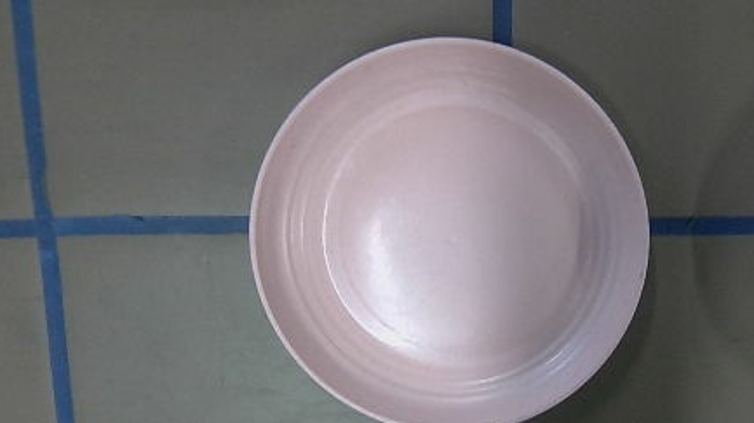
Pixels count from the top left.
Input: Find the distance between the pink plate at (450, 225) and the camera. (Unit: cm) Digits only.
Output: 43.0
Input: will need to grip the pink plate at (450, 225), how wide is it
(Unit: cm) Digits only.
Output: 20.2
